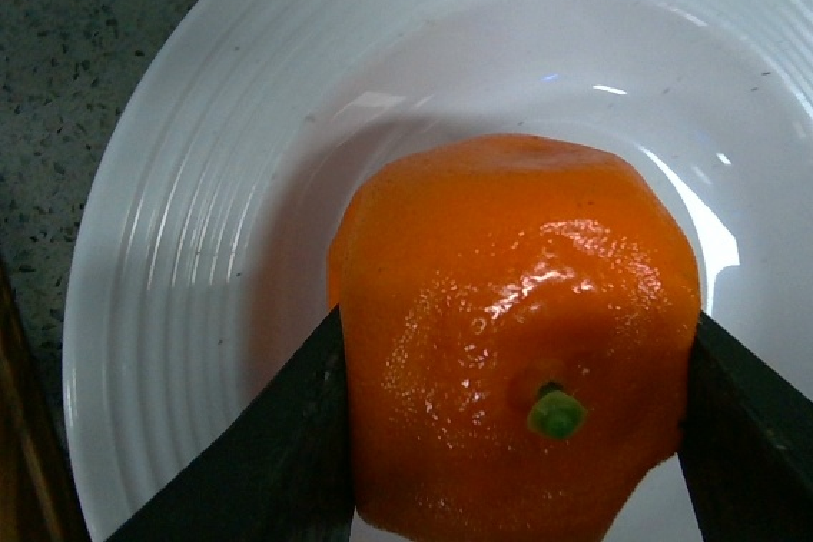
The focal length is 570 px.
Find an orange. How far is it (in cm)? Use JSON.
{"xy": [507, 269], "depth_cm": 7.6}
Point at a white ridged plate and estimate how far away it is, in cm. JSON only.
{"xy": [606, 2], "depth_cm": 14.2}
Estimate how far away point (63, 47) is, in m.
0.13
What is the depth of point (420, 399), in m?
0.07
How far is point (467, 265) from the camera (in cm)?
7.6
